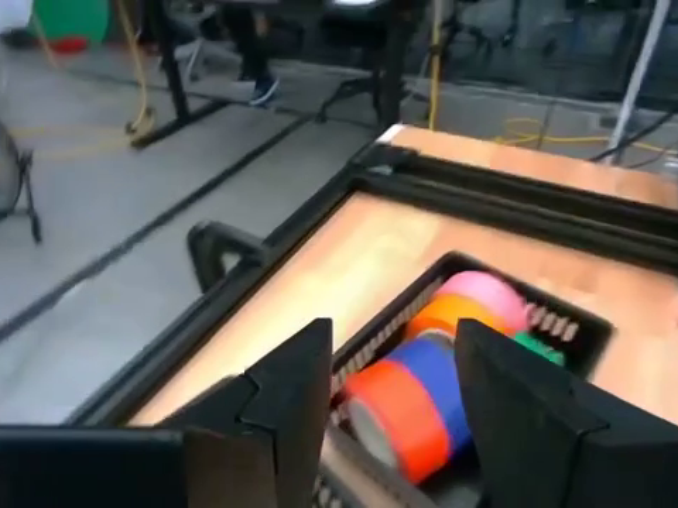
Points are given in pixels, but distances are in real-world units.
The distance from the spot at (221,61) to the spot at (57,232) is 226 cm.
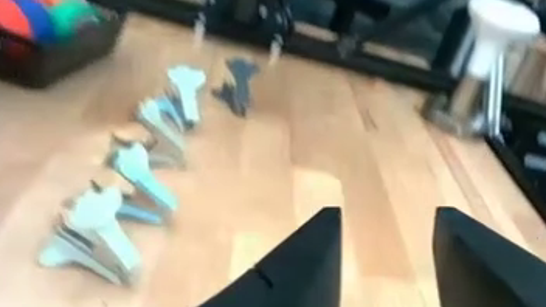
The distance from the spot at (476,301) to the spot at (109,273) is 27 cm.
